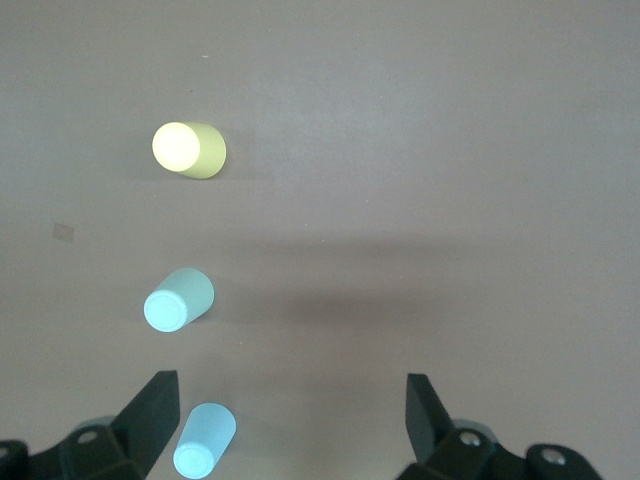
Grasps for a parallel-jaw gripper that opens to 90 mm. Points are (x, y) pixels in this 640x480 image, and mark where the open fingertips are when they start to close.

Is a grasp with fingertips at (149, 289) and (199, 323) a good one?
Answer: Yes

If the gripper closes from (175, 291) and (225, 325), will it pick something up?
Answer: No

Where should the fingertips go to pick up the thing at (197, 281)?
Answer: [[156, 277], [197, 325]]

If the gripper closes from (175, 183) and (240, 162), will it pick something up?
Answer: No

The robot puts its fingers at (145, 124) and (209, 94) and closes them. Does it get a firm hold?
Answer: No

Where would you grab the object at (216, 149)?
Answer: [[186, 182], [192, 115]]

